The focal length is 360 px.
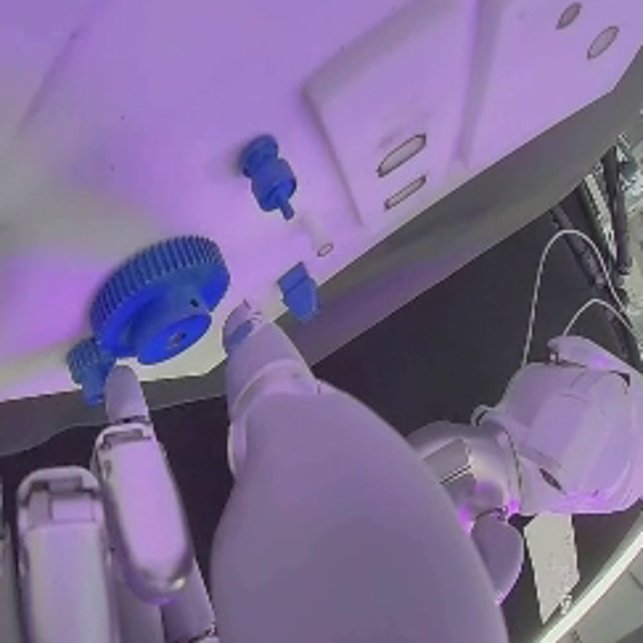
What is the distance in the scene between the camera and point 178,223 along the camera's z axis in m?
0.120

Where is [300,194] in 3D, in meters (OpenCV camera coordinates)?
(-0.008, -0.044, 0.154)

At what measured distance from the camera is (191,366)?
0.268 meters

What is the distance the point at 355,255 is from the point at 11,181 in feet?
0.746

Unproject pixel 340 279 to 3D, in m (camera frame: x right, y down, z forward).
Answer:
(0.016, -0.028, 0.302)

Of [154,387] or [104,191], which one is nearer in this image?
[104,191]

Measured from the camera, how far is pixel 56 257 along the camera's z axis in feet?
0.291

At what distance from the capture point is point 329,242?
0.171 m

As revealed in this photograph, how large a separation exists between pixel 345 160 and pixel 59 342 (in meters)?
0.130

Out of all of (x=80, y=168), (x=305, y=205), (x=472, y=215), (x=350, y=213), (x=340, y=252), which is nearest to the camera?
(x=80, y=168)

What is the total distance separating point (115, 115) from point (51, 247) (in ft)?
0.131

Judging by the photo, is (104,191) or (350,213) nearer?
(104,191)

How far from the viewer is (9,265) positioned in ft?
0.248

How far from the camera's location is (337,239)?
220 millimetres

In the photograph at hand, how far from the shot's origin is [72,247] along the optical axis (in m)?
0.091

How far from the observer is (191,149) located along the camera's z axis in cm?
9.6

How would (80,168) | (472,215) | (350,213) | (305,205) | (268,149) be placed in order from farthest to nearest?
(472,215) → (350,213) → (305,205) → (268,149) → (80,168)

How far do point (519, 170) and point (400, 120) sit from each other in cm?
22.5

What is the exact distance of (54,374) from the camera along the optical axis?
13.9 centimetres

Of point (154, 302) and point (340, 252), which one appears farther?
point (340, 252)

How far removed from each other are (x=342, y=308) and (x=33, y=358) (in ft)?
1.067

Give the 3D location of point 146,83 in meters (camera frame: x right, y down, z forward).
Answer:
(-0.035, -0.045, 0.069)

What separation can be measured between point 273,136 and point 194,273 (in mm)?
50
